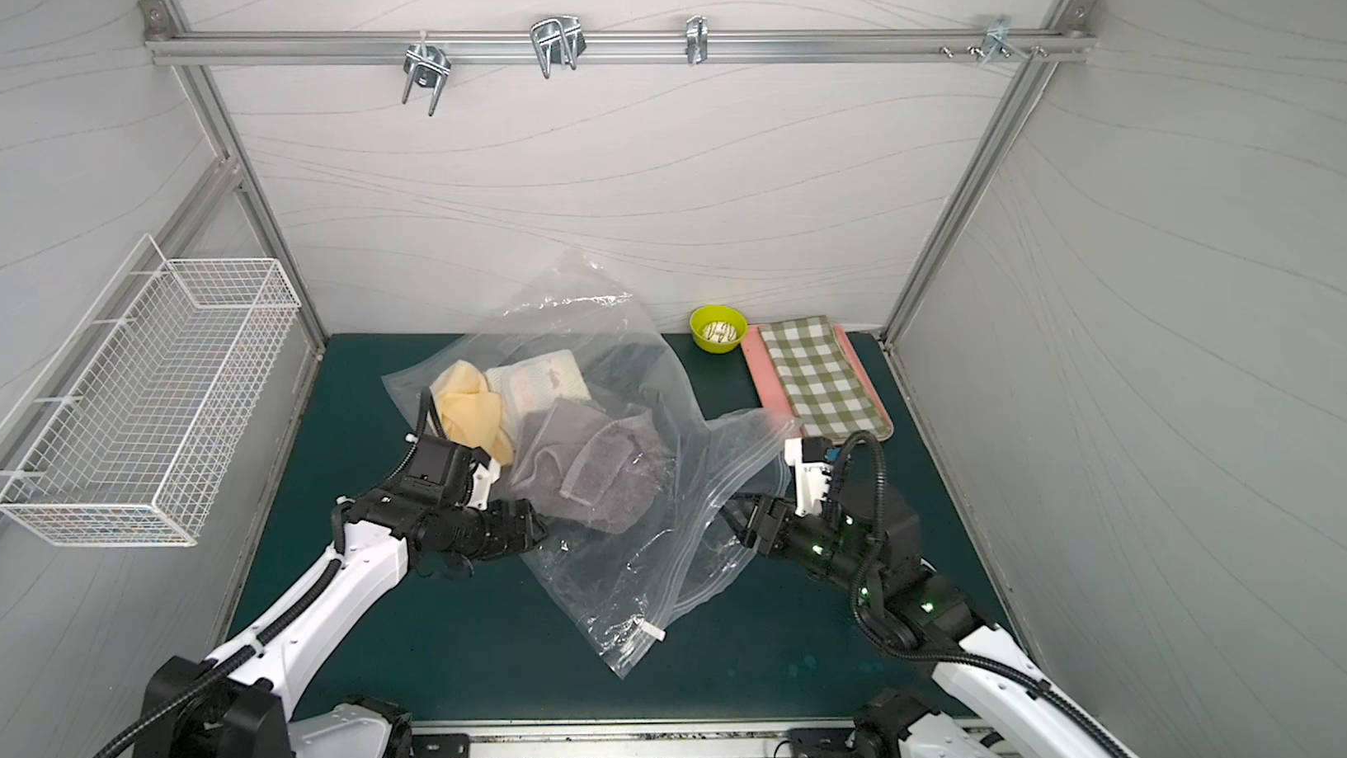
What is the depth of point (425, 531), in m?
0.60
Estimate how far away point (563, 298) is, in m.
1.20
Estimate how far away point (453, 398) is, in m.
1.10
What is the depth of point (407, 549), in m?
0.58
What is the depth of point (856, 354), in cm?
119.7
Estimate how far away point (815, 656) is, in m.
0.84
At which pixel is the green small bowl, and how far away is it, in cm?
(716, 328), 121.4 cm
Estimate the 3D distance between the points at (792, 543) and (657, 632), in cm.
23.5
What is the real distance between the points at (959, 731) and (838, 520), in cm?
26.9
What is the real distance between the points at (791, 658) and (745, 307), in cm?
67.1
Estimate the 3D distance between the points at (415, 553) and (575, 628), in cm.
31.8
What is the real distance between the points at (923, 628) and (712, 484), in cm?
25.9
